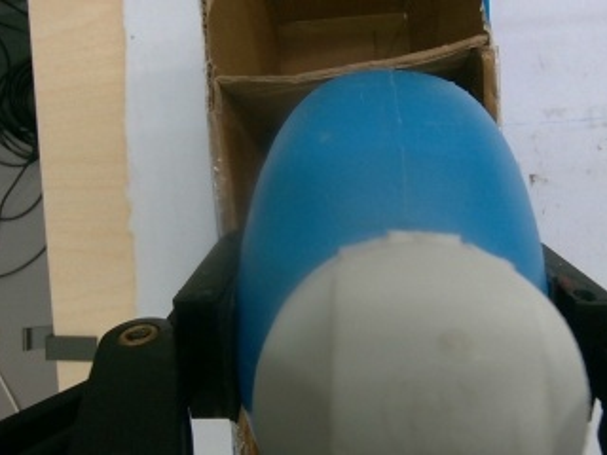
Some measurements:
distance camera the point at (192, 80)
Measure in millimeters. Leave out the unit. 329
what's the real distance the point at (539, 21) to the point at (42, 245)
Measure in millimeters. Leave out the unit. 1183
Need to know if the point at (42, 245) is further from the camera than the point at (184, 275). yes
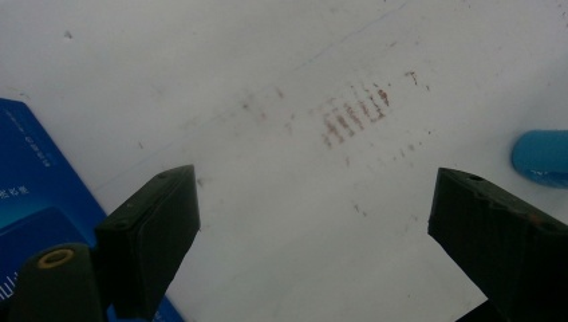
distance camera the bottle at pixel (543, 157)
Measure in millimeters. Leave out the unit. 253
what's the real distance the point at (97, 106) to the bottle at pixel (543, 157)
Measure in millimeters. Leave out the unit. 383
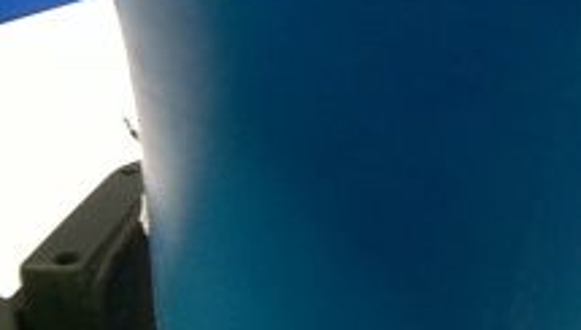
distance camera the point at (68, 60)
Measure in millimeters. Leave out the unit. 351
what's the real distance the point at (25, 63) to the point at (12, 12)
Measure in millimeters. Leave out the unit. 85
